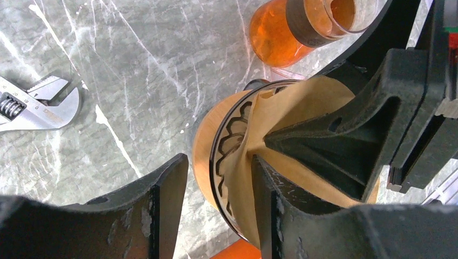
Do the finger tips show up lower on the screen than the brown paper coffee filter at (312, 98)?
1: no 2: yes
2: yes
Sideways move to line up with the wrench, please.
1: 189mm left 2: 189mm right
1: 189mm left
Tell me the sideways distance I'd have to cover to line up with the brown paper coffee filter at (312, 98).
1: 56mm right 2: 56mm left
1: 56mm right
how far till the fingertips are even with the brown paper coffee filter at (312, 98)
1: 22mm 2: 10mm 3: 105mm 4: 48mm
1: 22mm
